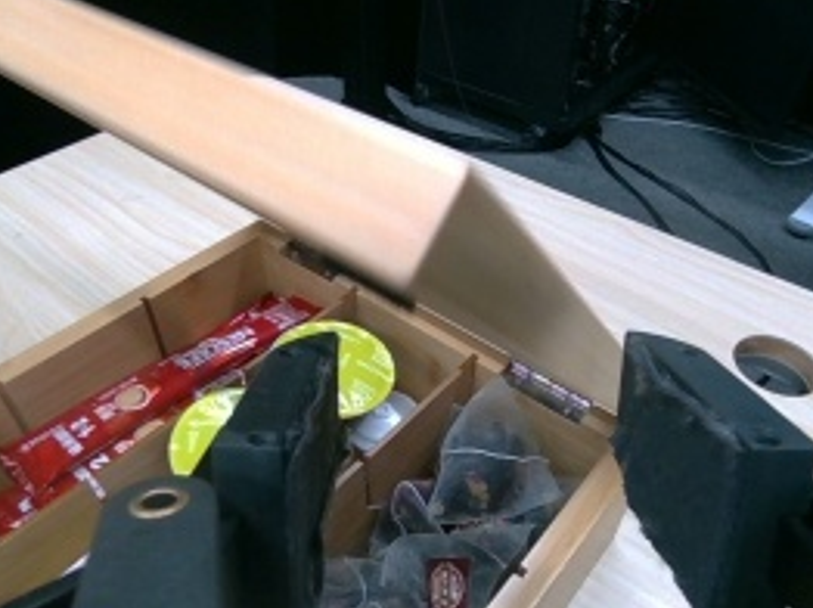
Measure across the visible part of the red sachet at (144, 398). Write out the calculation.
Physical size ≈ 15.1 cm
Opposite edges: (11, 475), (310, 304)
Size in the image = √((310 - 11)² + (475 - 304)²) = 344 px
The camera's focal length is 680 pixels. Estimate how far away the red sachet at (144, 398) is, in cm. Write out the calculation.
Depth = focal length × physical size / size in the image = 680 × 15.1 / 344 = 29.8 cm
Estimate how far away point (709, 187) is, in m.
1.749
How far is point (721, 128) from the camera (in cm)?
199.5
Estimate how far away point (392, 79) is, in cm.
187.4
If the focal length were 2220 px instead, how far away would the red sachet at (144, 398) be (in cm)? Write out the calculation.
Depth = focal length × physical size / size in the image = 2220 × 15.1 / 344 = 97.4 cm
